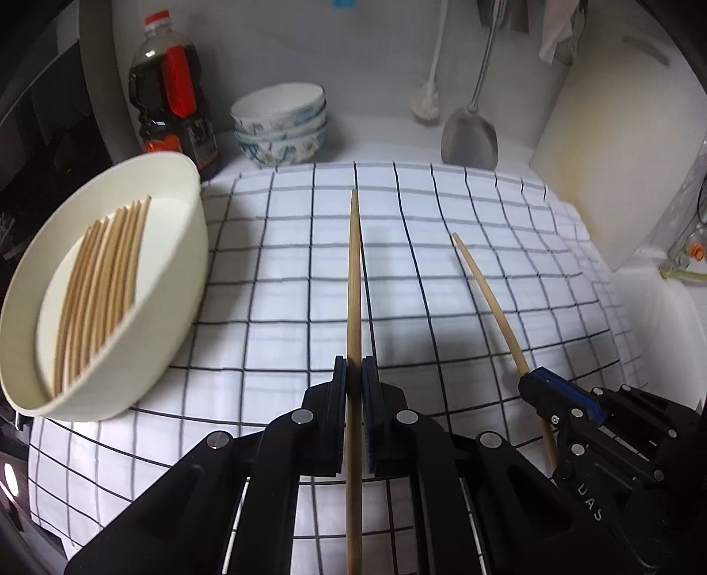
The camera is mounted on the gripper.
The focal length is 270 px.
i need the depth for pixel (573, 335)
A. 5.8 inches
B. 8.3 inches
B
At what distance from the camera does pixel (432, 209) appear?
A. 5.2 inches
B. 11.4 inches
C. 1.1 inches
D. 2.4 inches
B
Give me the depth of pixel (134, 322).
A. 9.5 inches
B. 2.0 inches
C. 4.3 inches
C
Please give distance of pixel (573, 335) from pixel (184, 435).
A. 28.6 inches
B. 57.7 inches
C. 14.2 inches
C
